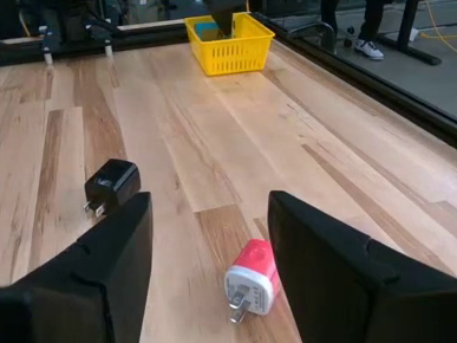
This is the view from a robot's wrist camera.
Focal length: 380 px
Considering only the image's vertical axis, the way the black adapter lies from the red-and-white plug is up.
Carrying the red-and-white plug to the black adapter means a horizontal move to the left in the frame.
